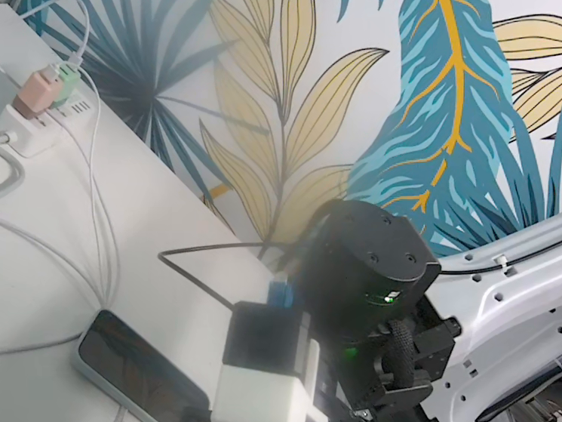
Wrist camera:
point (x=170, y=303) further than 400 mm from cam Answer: Yes.
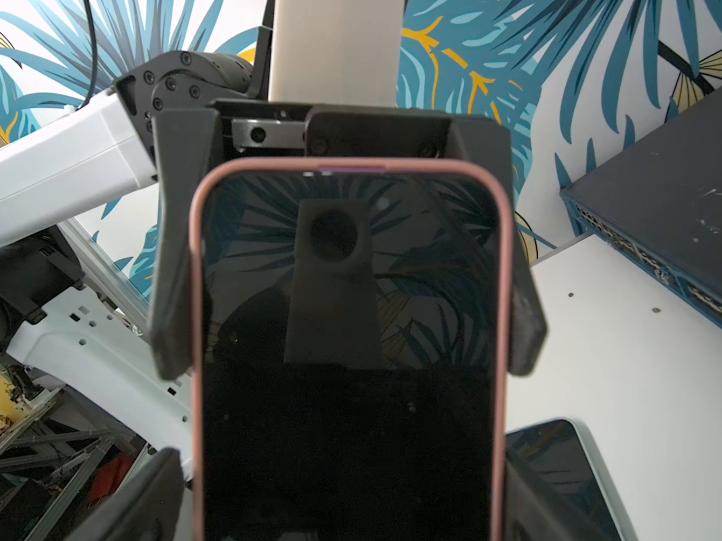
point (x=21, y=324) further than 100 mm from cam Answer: Yes.
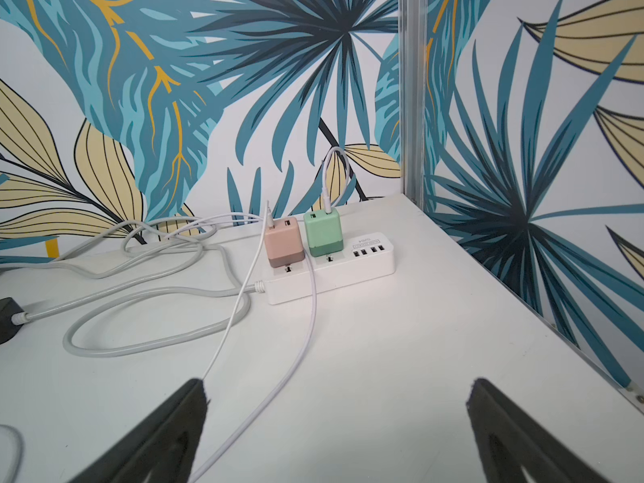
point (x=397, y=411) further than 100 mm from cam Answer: Yes.
